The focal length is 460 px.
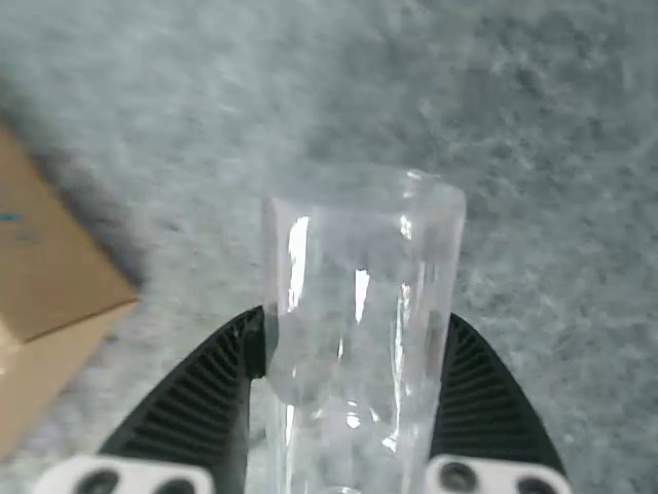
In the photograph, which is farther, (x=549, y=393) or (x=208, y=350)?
(x=549, y=393)

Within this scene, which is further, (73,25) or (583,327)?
(73,25)

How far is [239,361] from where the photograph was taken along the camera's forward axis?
10.9 cm

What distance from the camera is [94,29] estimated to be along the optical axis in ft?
0.59

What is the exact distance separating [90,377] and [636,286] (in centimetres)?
21.6

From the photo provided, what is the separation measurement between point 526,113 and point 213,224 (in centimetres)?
11.1

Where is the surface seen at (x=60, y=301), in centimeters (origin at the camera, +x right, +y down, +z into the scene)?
(-9.6, 1.8, 16.0)

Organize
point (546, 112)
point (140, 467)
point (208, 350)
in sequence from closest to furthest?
point (140, 467)
point (208, 350)
point (546, 112)

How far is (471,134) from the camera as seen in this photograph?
0.14 meters

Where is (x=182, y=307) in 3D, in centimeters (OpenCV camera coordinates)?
(-6.2, 2.3, 18.3)

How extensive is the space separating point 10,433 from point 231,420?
7.47 inches

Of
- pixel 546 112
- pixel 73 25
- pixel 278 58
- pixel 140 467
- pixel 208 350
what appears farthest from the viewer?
pixel 73 25

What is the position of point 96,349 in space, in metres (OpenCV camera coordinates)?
(-0.107, 0.045, 0.205)

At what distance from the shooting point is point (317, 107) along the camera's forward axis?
0.501 ft

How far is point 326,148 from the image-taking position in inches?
6.02

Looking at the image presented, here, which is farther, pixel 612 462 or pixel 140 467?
pixel 612 462

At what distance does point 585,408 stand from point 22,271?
18.7 centimetres

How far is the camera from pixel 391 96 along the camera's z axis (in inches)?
5.66

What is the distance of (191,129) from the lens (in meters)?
0.17

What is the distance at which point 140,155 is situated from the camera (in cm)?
18.2

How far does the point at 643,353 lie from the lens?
134mm

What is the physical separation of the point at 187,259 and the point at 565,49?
14.3 cm

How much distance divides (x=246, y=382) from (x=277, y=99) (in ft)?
0.32
